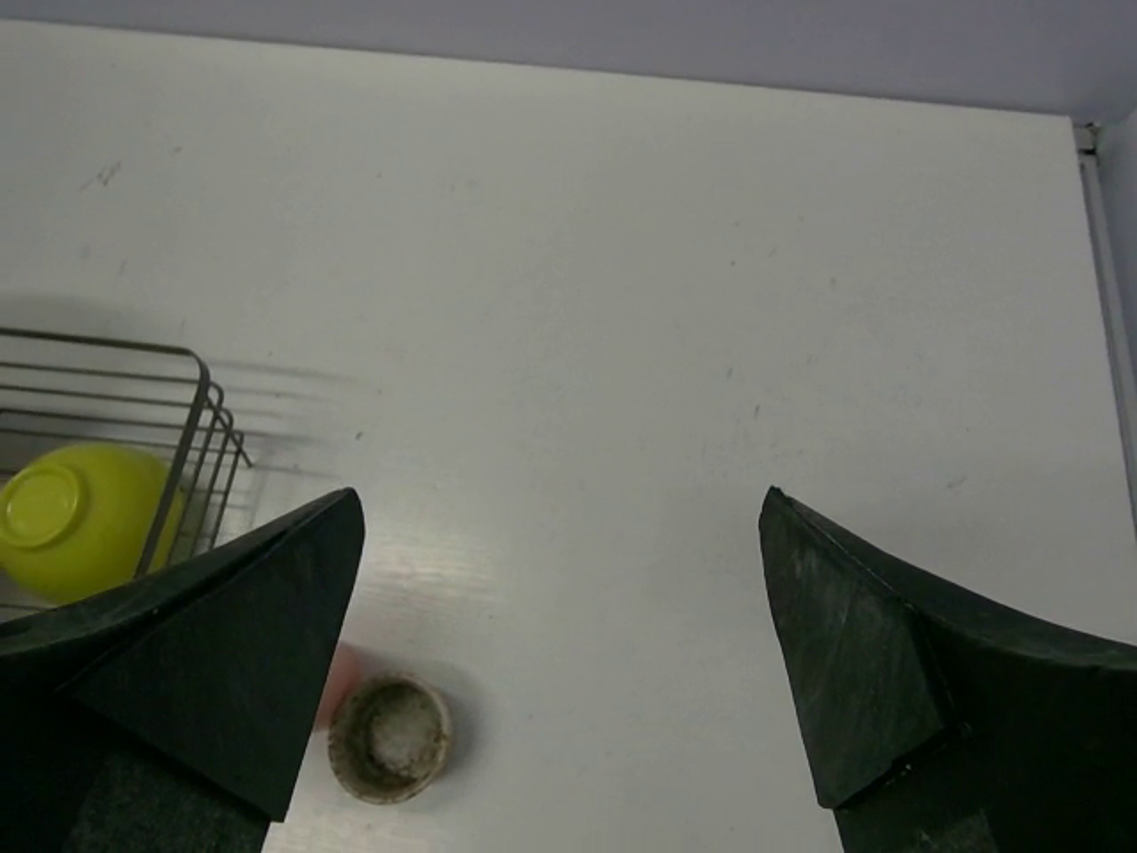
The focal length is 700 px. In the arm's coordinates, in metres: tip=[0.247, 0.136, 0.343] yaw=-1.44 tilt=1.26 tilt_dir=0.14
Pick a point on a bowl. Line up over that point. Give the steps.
Bowl: pixel (80, 507)
Going straight down, the gripper lands at: (598, 642)
Gap right in the picture ≈ -0.313 m
Gap up in the picture ≈ 0.070 m
Picture right, in the arm's axes = (cos(yaw), sin(yaw)) = (cos(-1.44), sin(-1.44)) = (0.130, -0.991)
Picture up, in the arm's axes = (-sin(yaw), cos(yaw)) = (0.991, 0.130)
Move = gap right · picture right + gap up · picture up = -0.313 · (0.130, -0.991) + 0.070 · (0.991, 0.130) = (0.029, 0.319) m
Goal = tip + move = (0.247, 0.136) + (0.029, 0.319) = (0.276, 0.455) m
Distance to move = √(0.029² + 0.319²) = 0.320 m
Lined up before the move (within 0.02 m)? 0.320 ≥ 0.02, so no
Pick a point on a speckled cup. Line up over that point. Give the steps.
Speckled cup: pixel (388, 736)
Going straight down, the gripper lands at: (598, 642)
Gap right in the picture ≈ -0.133 m
Gap up in the picture ≈ -0.058 m
Picture right, in the arm's axes = (cos(yaw), sin(yaw)) = (cos(-1.44), sin(-1.44)) = (0.130, -0.991)
Picture up, in the arm's axes = (-sin(yaw), cos(yaw)) = (0.991, 0.130)
Move = gap right · picture right + gap up · picture up = -0.133 · (0.130, -0.991) + (-0.058) · (0.991, 0.130) = (-0.075, 0.124) m
Goal = tip + move = (0.247, 0.136) + (-0.075, 0.124) = (0.172, 0.260) m
Distance to move = √((-0.075)² + 0.124²) = 0.145 m
Lined up before the move (within 0.02 m)? 0.145 ≥ 0.02, so no
